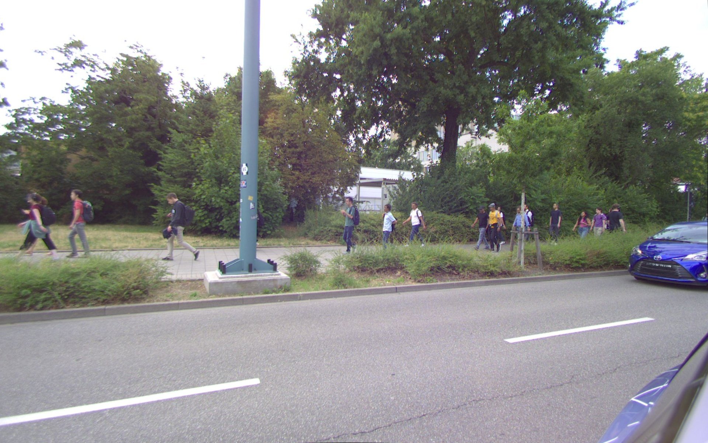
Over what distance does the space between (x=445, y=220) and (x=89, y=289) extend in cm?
1310

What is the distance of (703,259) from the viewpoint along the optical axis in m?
7.86

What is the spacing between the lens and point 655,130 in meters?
23.2

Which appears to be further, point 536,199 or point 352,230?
point 536,199

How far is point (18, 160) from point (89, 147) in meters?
5.79

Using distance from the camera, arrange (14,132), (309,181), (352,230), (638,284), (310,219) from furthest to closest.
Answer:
(309,181), (14,132), (310,219), (352,230), (638,284)

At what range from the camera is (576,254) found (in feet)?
32.8

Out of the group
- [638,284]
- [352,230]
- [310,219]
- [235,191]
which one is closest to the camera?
[638,284]

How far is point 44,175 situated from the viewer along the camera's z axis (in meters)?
20.5

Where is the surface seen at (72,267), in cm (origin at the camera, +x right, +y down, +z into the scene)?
(-444, 77, 588)

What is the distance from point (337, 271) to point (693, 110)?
90.0ft

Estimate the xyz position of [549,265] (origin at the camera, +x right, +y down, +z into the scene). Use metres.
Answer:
(5.42, 1.26, 9.90)

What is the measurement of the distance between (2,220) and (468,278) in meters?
24.4

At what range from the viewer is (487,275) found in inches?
347

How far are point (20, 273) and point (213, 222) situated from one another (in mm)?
10290

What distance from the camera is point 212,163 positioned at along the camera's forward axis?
47.5 feet

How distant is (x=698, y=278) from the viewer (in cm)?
795

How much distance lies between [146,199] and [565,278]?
2098 centimetres

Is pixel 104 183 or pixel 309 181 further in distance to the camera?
pixel 309 181

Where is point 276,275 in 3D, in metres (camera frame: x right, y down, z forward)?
(-1.40, 1.08, 7.06)

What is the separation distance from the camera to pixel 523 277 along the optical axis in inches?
344

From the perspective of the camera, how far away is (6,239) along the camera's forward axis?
12.7m

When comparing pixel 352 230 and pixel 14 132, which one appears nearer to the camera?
pixel 352 230
